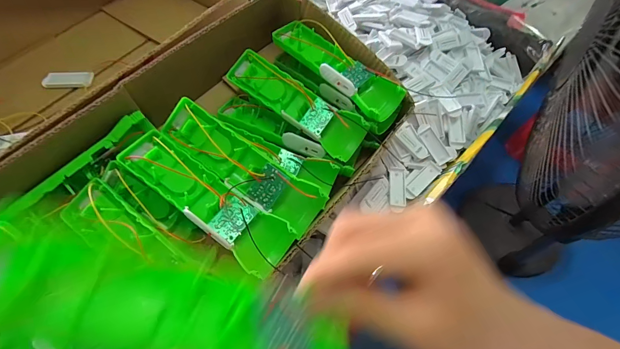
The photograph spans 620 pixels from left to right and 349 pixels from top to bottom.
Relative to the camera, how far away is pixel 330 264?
163 millimetres

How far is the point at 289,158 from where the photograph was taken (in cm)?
32.3

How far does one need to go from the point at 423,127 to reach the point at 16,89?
20.08 inches

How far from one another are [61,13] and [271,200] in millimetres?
427

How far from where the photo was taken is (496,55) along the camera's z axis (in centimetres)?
50.3

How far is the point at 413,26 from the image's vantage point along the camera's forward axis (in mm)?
486

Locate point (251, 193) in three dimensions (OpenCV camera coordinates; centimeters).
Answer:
(-5.3, 1.7, 28.8)

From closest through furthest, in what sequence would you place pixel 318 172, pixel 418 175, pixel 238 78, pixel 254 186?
1. pixel 254 186
2. pixel 318 172
3. pixel 238 78
4. pixel 418 175

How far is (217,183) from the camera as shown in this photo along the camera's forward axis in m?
0.286

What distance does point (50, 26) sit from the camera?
1.475ft

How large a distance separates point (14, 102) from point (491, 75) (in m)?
0.631

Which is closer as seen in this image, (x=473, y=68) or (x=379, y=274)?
(x=379, y=274)

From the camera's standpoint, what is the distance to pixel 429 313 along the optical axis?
15.1 cm

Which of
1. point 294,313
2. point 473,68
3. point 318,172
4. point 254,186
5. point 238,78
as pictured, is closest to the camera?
point 294,313

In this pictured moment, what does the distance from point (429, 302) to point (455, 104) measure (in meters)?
0.342

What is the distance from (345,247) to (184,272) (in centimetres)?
7.7

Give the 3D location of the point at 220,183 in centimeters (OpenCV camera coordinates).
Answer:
(-8.0, 0.8, 28.6)

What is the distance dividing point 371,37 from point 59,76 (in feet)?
1.403

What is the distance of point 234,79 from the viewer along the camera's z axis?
1.174 ft

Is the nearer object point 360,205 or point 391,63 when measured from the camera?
point 360,205

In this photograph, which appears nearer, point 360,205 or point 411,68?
point 360,205

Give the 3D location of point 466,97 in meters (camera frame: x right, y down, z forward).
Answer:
(0.222, -0.108, 0.447)

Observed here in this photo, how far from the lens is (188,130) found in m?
0.301
